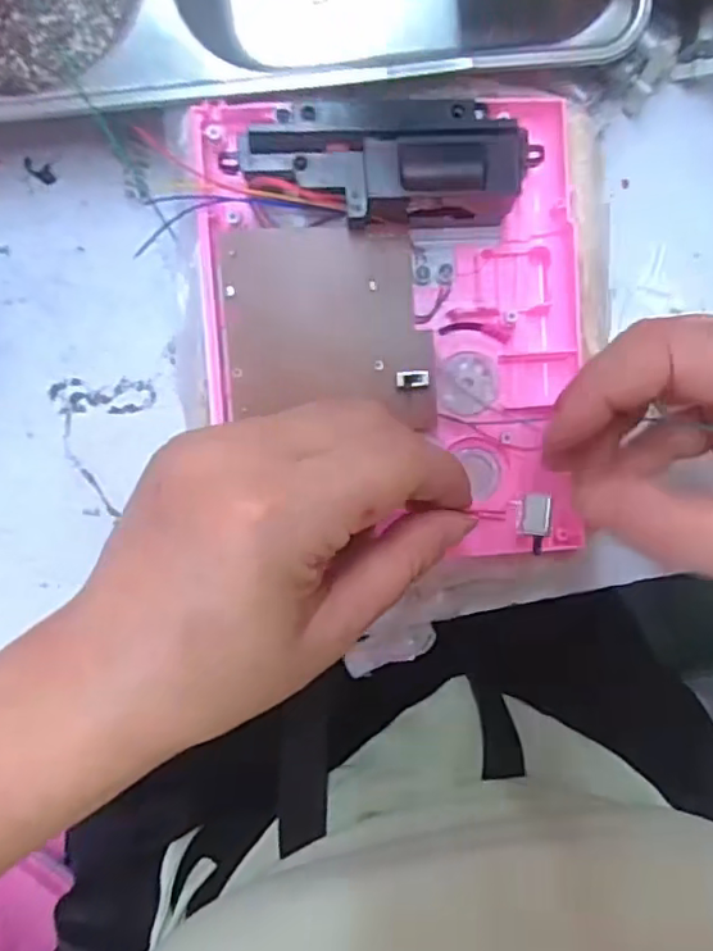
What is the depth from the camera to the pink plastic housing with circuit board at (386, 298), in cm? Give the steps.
Edges: (461, 98), (461, 555)
True size across the line of sight ≈ 16.1 cm
Size in the image = 555 - 98 = 457 px
Focal length ≈ 720 px
Depth = focal length × true size / size in the image = 720 × 16.1 / 457 = 25.4 cm
